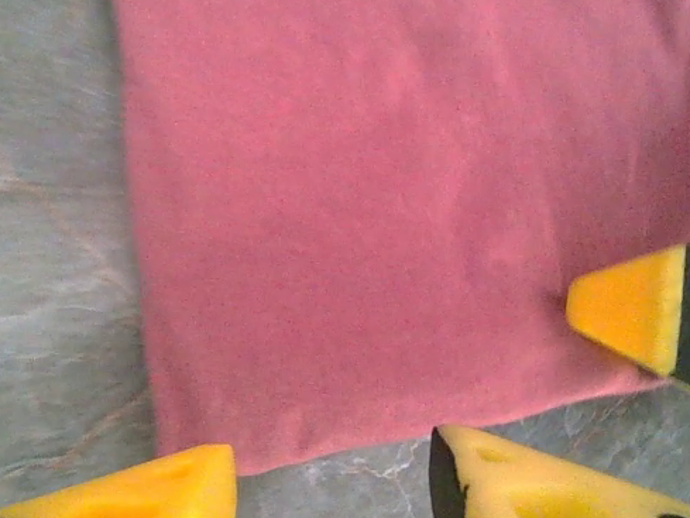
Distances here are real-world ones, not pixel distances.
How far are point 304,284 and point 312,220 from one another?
0.020m

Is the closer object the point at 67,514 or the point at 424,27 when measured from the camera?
the point at 67,514

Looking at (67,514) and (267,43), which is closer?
(67,514)

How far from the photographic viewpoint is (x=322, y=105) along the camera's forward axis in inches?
7.13

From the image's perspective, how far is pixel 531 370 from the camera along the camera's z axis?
0.624 feet

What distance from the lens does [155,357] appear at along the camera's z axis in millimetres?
151

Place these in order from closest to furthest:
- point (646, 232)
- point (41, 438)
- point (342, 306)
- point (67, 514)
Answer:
1. point (67, 514)
2. point (41, 438)
3. point (342, 306)
4. point (646, 232)

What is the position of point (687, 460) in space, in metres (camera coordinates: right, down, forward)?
(0.133, 0.078, 0.219)

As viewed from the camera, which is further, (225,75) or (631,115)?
(631,115)

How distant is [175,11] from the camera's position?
17.0 cm

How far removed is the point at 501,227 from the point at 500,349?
42 mm

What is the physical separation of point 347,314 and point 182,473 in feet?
0.319

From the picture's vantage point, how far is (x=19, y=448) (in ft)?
0.449

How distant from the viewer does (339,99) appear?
18.4cm

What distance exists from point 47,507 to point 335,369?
103 mm

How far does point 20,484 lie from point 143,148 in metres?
0.095

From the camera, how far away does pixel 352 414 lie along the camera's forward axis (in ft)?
0.545

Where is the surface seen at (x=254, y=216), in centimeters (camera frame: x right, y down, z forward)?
(-2.7, -1.3, 16.7)

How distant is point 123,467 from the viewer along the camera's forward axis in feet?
0.476

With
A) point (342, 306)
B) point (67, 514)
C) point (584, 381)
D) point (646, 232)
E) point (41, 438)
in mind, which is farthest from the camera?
point (646, 232)

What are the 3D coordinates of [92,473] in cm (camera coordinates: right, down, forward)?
(-6.6, 5.6, 14.2)

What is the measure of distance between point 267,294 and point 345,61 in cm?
8.5

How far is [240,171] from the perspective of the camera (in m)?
0.168
